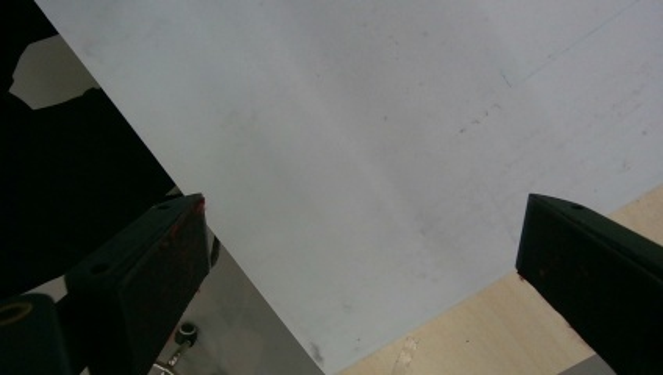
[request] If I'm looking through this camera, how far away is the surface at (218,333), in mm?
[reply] Estimated at 1023 mm.
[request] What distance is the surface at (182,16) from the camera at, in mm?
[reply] Around 286 mm.
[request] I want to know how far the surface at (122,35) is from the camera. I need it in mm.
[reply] 296 mm from the camera.
